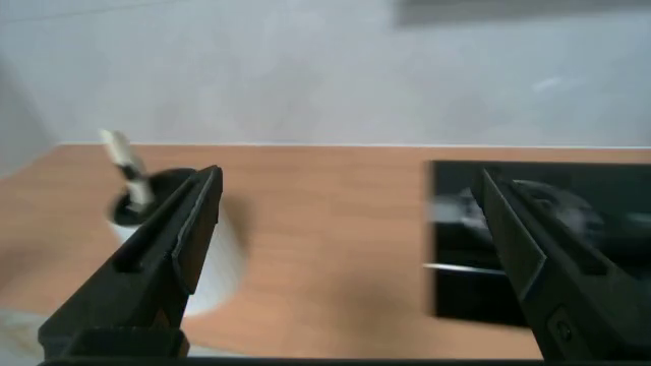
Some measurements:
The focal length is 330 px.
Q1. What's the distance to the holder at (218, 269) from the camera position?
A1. Roughly 531 mm.

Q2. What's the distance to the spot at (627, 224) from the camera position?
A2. Roughly 608 mm.

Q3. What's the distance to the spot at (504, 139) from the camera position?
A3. Roughly 844 mm.

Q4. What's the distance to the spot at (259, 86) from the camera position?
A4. Roughly 896 mm.

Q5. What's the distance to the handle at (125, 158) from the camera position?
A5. Roughly 432 mm.

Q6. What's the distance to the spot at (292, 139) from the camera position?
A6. Roughly 977 mm.

